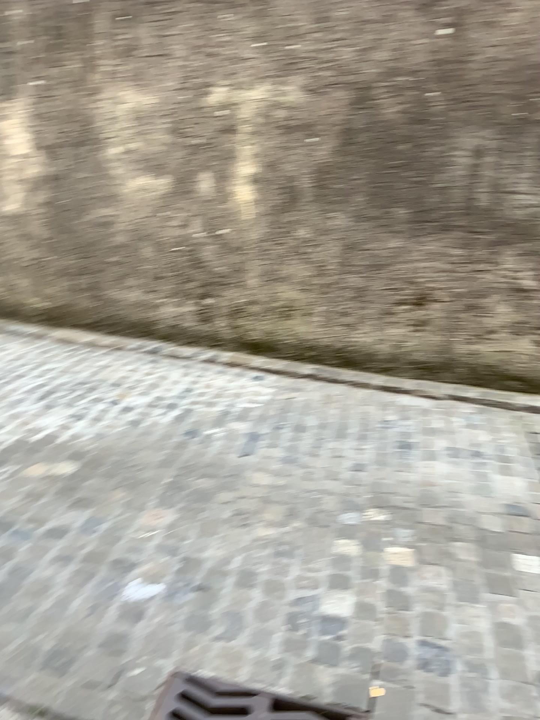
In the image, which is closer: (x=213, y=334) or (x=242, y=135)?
(x=242, y=135)

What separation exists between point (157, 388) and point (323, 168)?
1543mm

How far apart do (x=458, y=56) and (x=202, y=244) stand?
1747 millimetres

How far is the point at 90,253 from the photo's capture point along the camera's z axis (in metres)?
4.04

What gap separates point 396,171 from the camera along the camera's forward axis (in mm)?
3227

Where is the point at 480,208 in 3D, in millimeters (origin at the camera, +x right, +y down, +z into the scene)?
(1092, -779, 3117)

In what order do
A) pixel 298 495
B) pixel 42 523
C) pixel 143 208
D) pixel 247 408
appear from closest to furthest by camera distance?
1. pixel 42 523
2. pixel 298 495
3. pixel 247 408
4. pixel 143 208

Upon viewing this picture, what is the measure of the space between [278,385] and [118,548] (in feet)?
5.05

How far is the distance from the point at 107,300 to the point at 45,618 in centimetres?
264

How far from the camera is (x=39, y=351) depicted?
387 cm

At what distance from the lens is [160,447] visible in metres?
2.73

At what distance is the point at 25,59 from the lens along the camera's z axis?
3863 millimetres

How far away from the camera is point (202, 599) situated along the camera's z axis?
1.85m

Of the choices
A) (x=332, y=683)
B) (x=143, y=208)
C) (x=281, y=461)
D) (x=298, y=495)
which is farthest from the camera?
(x=143, y=208)

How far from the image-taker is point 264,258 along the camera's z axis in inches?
142

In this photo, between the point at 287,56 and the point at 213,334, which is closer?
the point at 287,56

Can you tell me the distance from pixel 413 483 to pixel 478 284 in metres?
1.29

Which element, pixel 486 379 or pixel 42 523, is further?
pixel 486 379

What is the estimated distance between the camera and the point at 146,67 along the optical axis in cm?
359

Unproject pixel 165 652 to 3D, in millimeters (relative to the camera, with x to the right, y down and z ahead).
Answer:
(-292, 819, 1665)

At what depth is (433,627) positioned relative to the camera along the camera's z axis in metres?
1.75

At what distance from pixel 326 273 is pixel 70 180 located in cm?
185

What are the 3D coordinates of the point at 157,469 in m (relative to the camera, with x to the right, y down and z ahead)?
(-0.48, 0.48, 2.55)
